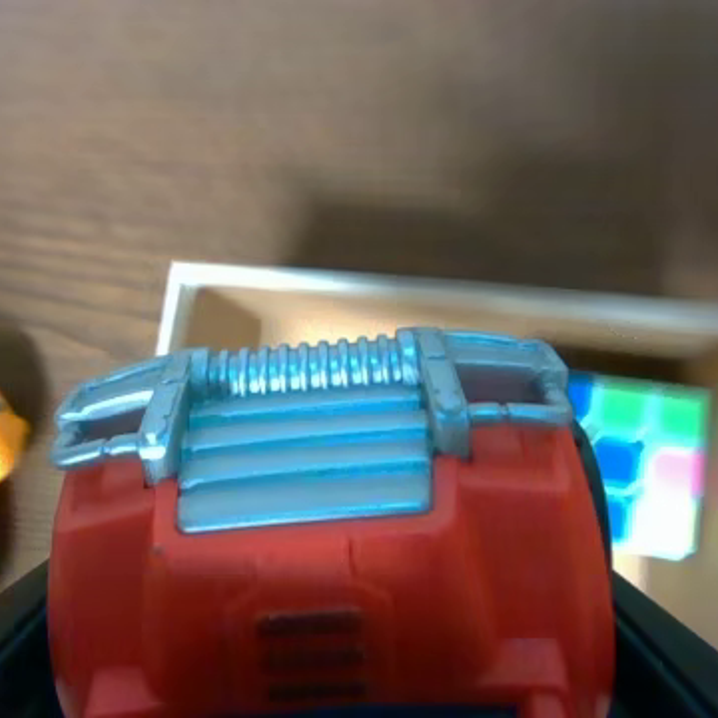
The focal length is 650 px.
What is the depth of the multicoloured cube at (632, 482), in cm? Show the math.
Real size ≈ 5.8 cm
Edge pixels: (628, 550), (639, 381)
Size in pixels = √((639 − 628)² + (550 − 381)²) = 169 px
Distance = focal length × real size ÷ size in pixels = 650 × 5.8 ÷ 169 = 22.3 cm
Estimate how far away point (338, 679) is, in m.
0.06
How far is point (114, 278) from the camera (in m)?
0.33
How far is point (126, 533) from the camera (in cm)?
6.7
